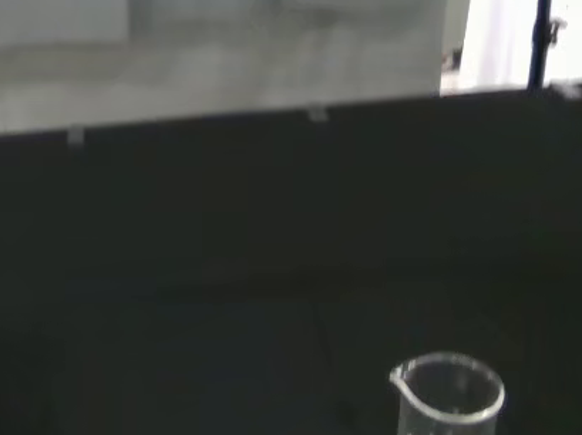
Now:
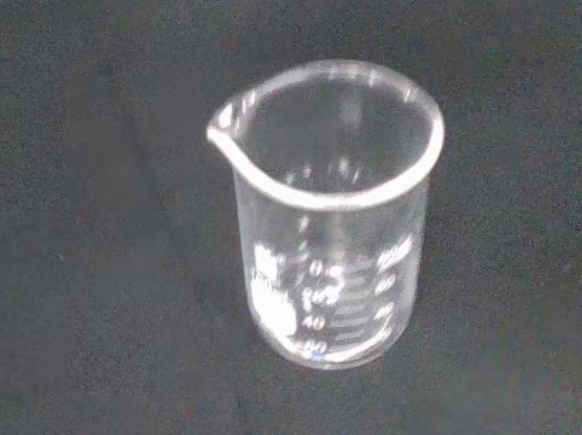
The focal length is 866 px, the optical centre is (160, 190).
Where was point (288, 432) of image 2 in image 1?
out of view
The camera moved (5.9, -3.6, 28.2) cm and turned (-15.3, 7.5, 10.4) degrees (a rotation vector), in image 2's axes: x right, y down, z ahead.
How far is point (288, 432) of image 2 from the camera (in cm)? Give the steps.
In image 1: out of view, so can't triangulate
Depth ≈ 24.8 cm
